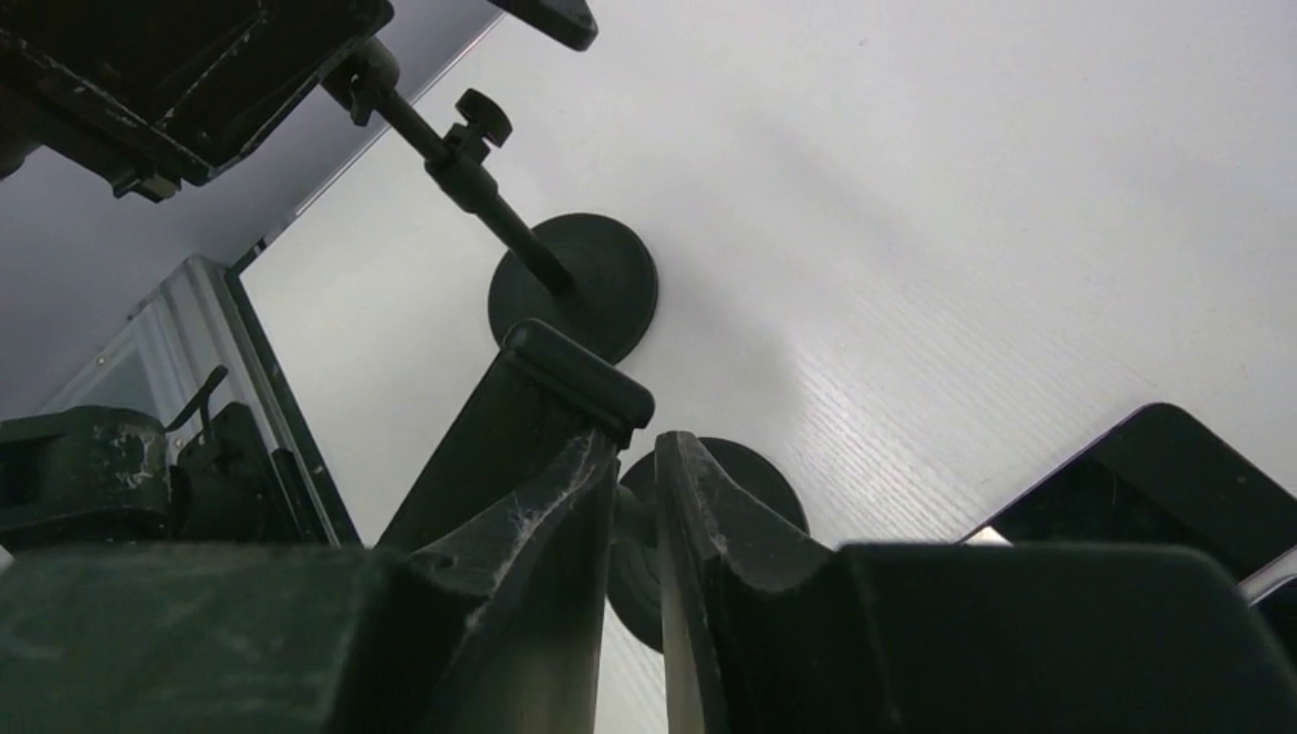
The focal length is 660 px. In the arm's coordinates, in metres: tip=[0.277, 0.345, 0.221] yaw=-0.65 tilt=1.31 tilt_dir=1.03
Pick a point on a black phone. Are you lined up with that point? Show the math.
Black phone: pixel (1160, 485)
Spot straight below the gripper: (796, 557)
Error right in the image ≈ 0.156 m
Error up in the image ≈ 0.022 m
Image right, in the arm's axes = (cos(yaw), sin(yaw)) = (cos(-0.65), sin(-0.65)) = (0.796, -0.605)
Image up, in the arm's axes = (-sin(yaw), cos(yaw)) = (0.605, 0.796)
Move = error right × image right + error up × image up = 0.156 × (0.796, -0.605) + 0.022 × (0.605, 0.796) = (0.137, -0.077) m
Goal = tip + move = (0.277, 0.345) + (0.137, -0.077) = (0.414, 0.268) m
Length of the move = √(0.137² + (-0.077)²) = 0.157 m
Lined up (within 0.02 m)? 0.157 ≥ 0.02, so no
